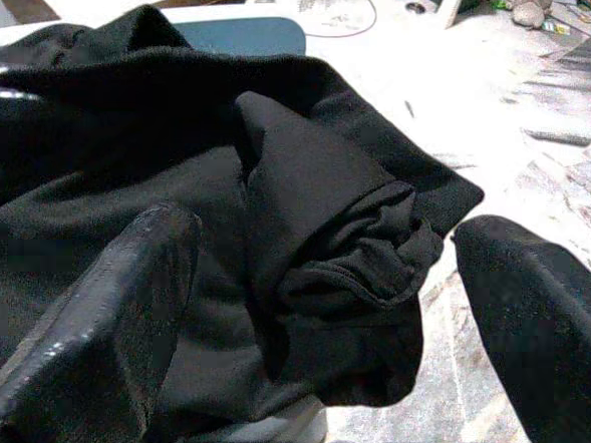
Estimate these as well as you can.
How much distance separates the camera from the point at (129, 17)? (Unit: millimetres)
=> 203 mm
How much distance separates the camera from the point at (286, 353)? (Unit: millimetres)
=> 216 mm
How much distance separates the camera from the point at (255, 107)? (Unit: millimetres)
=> 195 mm
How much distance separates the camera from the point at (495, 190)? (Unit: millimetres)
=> 1091 mm
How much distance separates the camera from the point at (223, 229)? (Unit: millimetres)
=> 203 mm
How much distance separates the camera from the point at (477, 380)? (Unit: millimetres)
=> 830 mm
